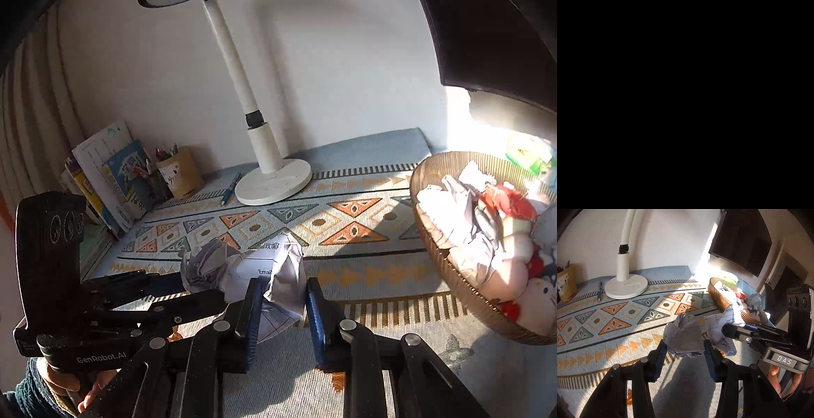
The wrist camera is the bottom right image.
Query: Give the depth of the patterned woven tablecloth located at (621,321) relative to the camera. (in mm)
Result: 196
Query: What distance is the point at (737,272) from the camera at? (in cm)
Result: 77.1
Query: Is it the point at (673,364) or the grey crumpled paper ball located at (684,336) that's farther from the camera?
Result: point at (673,364)
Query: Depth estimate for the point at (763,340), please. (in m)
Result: 0.085
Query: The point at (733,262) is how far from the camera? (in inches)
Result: 19.3
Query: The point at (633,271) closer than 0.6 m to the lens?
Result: yes
